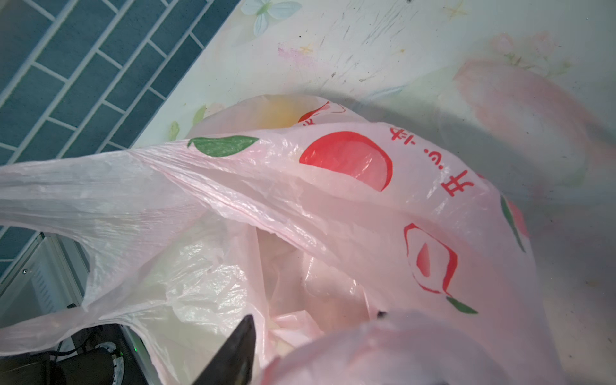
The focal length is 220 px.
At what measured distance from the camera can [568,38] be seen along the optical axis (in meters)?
0.236

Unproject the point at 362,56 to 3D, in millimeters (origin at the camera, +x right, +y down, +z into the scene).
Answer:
(69, -189, 301)

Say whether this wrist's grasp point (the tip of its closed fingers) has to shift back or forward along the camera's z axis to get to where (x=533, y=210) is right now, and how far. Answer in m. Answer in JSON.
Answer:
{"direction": "forward", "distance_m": 0.119}

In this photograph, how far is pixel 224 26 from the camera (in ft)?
1.292

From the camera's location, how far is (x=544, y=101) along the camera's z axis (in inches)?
9.06

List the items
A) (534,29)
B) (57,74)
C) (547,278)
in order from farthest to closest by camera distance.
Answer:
(57,74) → (534,29) → (547,278)

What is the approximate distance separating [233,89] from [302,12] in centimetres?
16.0

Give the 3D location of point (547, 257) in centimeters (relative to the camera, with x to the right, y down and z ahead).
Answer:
(22.1, 4.8, 20.3)

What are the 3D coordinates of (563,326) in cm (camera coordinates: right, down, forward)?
(22.2, 10.3, 19.1)

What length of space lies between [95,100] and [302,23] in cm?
36.4

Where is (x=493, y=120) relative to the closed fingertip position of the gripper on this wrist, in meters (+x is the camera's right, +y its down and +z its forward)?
(0.200, -0.135, 0.145)

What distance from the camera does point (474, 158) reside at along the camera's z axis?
0.779 feet

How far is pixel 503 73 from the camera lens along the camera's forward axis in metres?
0.247

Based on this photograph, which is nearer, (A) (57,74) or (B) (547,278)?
(B) (547,278)

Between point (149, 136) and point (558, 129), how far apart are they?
57.8cm

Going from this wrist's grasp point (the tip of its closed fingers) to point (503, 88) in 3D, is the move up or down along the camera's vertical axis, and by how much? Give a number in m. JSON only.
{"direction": "up", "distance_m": 0.171}

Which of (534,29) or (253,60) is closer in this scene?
(534,29)

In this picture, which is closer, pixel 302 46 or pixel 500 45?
pixel 500 45

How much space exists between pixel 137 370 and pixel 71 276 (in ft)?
0.731

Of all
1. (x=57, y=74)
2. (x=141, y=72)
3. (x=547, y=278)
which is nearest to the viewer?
(x=547, y=278)

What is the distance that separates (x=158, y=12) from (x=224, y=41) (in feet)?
0.325

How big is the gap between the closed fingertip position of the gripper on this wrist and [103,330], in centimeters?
38.8

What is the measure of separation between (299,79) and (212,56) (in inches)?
7.39

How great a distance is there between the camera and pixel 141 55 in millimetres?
366

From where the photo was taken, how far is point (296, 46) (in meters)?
0.338

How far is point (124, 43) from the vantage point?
34.2cm

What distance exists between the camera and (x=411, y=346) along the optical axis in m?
0.075
